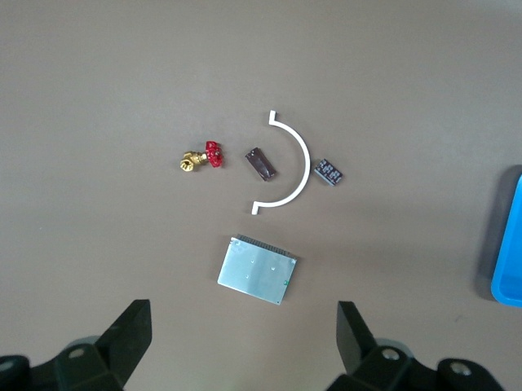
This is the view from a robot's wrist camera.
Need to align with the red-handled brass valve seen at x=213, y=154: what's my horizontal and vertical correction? left 0.082 metres, then up 0.107 metres
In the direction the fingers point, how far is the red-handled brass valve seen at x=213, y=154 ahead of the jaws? ~0.425 metres
